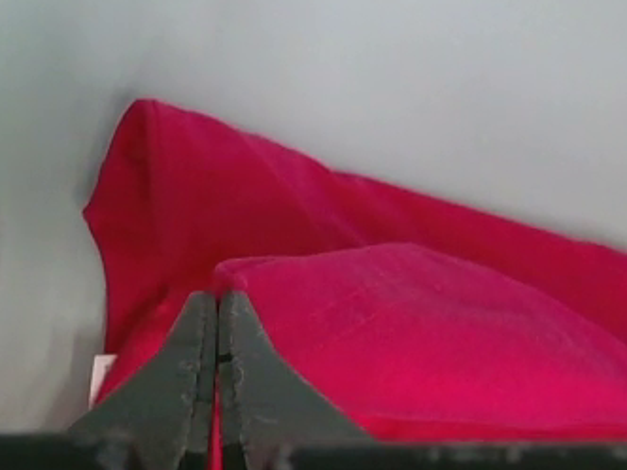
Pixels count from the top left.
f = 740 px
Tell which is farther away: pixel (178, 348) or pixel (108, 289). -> pixel (108, 289)
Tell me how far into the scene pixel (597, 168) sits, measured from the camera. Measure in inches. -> about 15.3 inches
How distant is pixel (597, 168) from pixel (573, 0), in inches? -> about 3.4 inches
